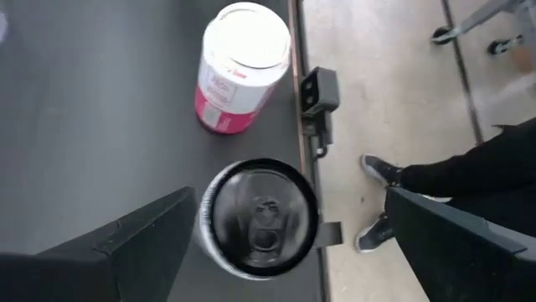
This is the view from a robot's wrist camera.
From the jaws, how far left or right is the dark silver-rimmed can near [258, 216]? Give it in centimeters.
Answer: Left 1.5cm
